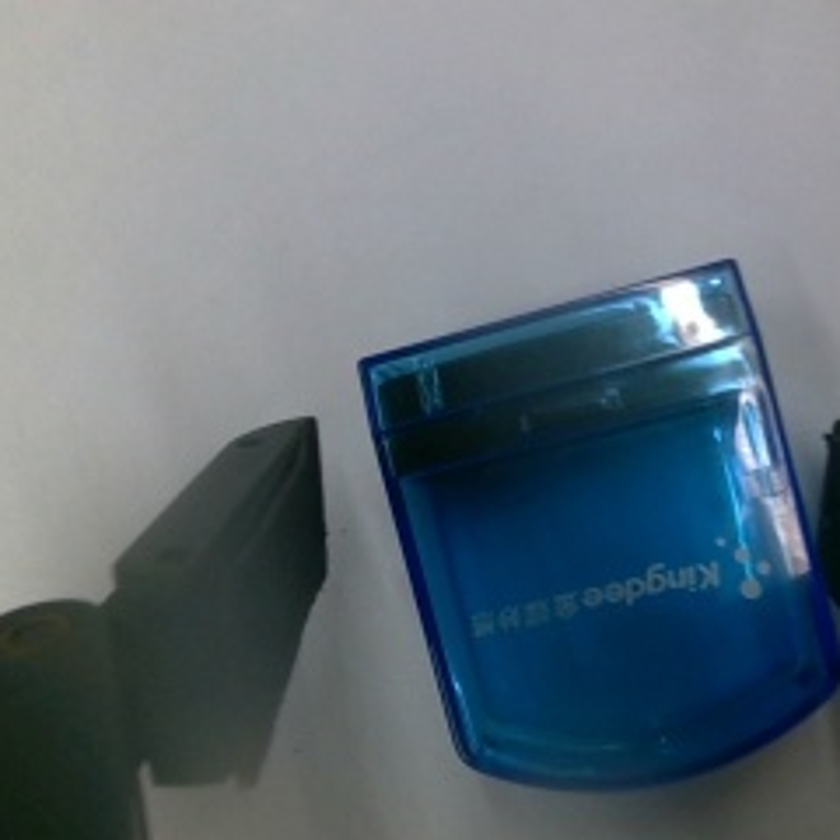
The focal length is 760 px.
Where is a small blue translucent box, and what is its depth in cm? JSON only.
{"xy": [579, 428], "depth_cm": 9.4}
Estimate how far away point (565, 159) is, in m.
0.12
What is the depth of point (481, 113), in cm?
12.4
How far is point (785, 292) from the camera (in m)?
0.11
